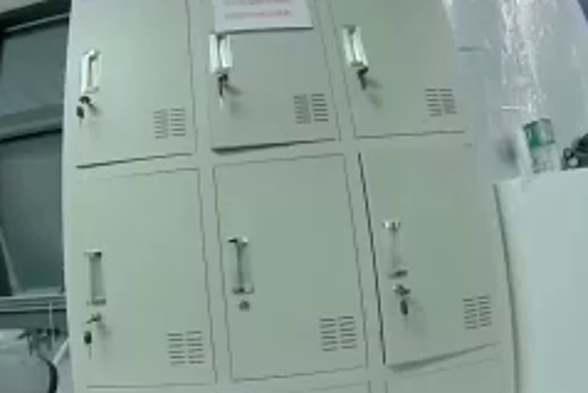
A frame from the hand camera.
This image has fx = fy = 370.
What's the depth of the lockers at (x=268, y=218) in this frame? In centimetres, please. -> 71.2 cm
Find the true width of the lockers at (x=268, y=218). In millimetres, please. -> 256 mm
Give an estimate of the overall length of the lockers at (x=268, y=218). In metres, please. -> 0.416 m
